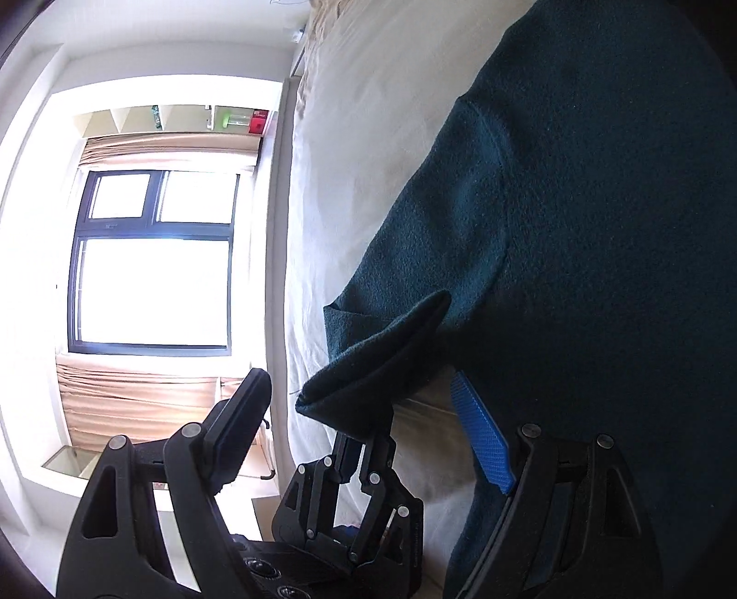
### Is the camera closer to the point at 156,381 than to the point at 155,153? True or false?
False.

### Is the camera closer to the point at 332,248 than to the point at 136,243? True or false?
True.

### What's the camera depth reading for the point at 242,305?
About 7.5 ft.

